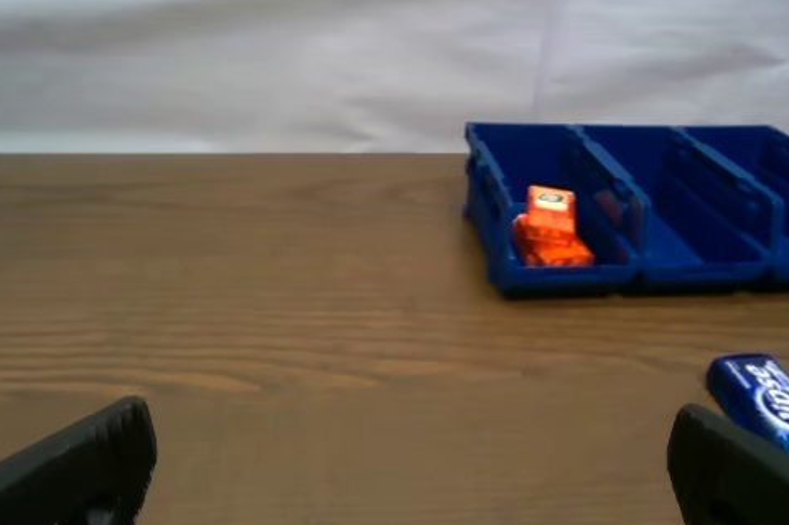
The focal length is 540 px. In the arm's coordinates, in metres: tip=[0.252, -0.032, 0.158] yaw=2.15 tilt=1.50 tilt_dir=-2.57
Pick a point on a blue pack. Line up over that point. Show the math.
Blue pack: at (786, 415)
Spot straight below the gripper: below the image
Gap right in the image ≈ 0.204 m
Gap up in the image ≈ 0.140 m
Image right, in the arm's axes = (cos(yaw), sin(yaw)) = (cos(2.15), sin(2.15)) = (-0.547, 0.837)
Image up, in the arm's axes = (-sin(yaw), cos(yaw)) = (-0.837, -0.547)
Move = gap right * image right + gap up * image up = 0.204 * (-0.547, 0.837) + 0.140 * (-0.837, -0.547) = (-0.229, 0.094) m
New position = tip + move = (0.252, -0.032) + (-0.229, 0.094) = (0.023, 0.062) m
Distance to move = sqrt((-0.229)^2 + 0.094^2) = 0.248 m
Lined up already (within 0.02 m)? 0.248 >= 0.02, so no
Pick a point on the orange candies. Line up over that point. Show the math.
Orange candies: at (550, 224)
Spot straight below the gripper: below the image
Gap right in the image ≈ 0.101 m
Gap up in the image ≈ 0.292 m
Image right, in the arm's axes = (cos(yaw), sin(yaw)) = (cos(2.15), sin(2.15)) = (-0.547, 0.837)
Image up, in the arm's axes = (-sin(yaw), cos(yaw)) = (-0.837, -0.547)
Move = gap right * image right + gap up * image up = 0.101 * (-0.547, 0.837) + 0.292 * (-0.837, -0.547) = (-0.300, -0.075) m
New position = tip + move = (0.252, -0.032) + (-0.300, -0.075) = (-0.048, -0.107) m
Distance to move = sqrt((-0.300)^2 + (-0.075)^2) = 0.309 m
Lined up already (within 0.02 m)? 0.309 >= 0.02, so no
